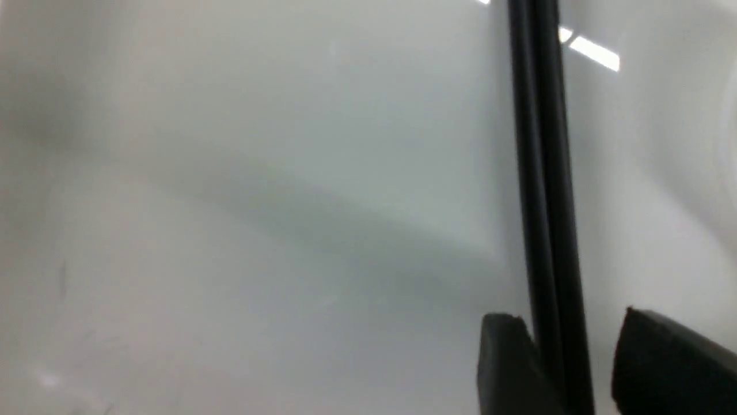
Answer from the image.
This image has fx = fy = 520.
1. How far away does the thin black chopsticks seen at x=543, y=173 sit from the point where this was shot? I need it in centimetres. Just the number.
13.7
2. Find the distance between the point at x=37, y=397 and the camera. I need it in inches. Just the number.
5.8
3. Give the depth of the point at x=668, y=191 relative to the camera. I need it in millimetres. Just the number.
142
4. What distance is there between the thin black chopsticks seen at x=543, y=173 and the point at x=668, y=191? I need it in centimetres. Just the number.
3.6
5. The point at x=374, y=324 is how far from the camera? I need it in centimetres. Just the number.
15.1
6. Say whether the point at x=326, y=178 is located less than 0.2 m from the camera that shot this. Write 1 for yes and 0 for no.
1
